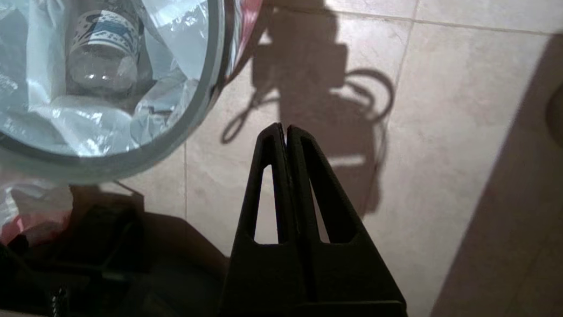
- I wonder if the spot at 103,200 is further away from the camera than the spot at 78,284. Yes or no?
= Yes
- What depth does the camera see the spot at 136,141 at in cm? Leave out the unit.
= 26
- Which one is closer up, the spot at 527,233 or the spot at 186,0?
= spot at 186,0
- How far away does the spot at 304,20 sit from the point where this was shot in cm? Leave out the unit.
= 47
